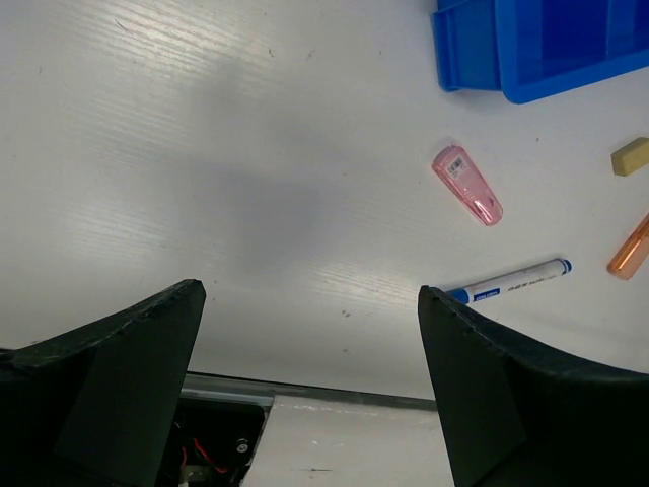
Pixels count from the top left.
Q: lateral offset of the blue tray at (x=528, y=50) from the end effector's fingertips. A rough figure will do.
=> Lining my fingers up with the blue tray takes a sideways move of 159 mm to the right.
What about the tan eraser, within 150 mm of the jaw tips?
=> No
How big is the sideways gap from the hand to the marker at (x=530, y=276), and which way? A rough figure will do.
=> For the fingers to line up with the marker at (x=530, y=276), the hand should shift 203 mm to the right.
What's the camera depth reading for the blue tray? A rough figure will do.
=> The blue tray is at a depth of 299 mm.
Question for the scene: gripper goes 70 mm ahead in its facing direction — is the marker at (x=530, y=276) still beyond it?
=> Yes
